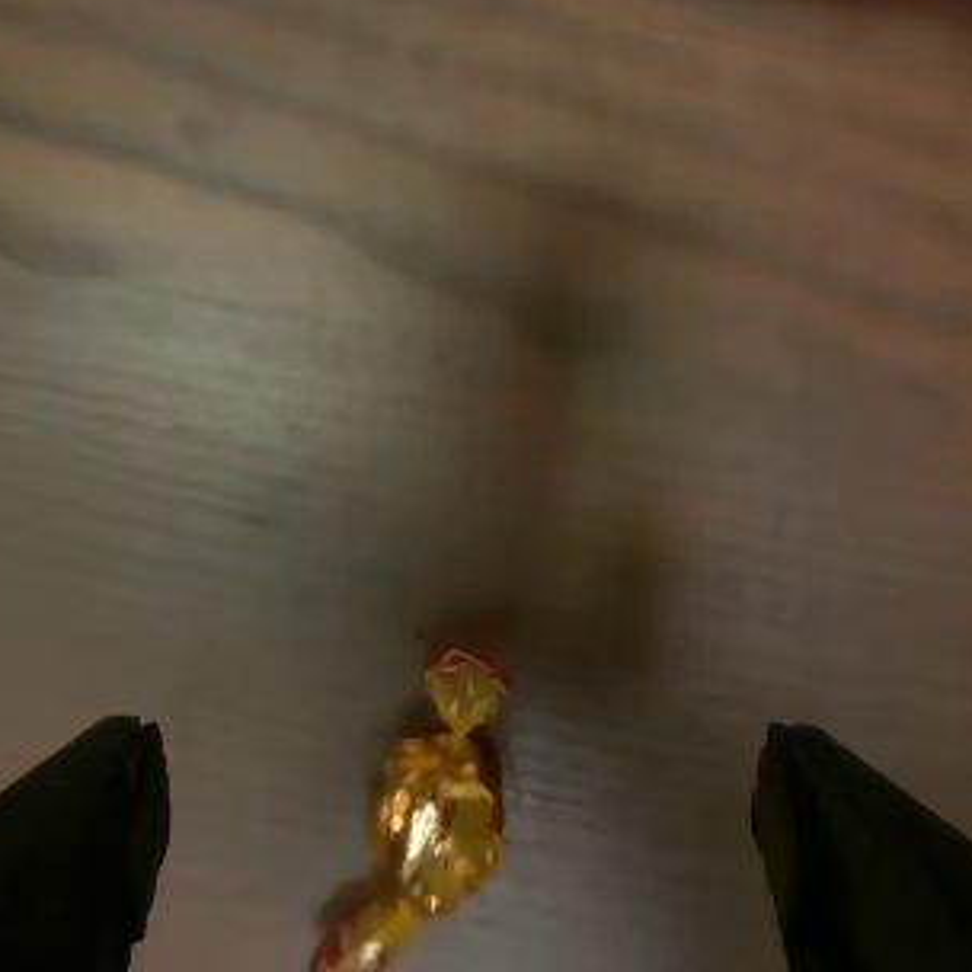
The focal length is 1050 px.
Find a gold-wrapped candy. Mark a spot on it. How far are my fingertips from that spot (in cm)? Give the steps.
Where the fingertips would meet: pixel (485, 718), depth ≈ 9.8 cm
Gold-wrapped candy: pixel (439, 775), depth ≈ 18.3 cm
Forward = object depth - fingertip depth = 18.3 - 9.8 = 8.5 cm
Right of the fingertips ≈ -0.8 cm
Down from the fingertips ≈ 3.5 cm
Straight-line distance = √(forward² + right² + down²) = √(8.5² + (-0.8)² + 3.5²) = 9.2 cm
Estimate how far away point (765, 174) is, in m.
0.188
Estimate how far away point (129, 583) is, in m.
0.195
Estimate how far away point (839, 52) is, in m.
0.187
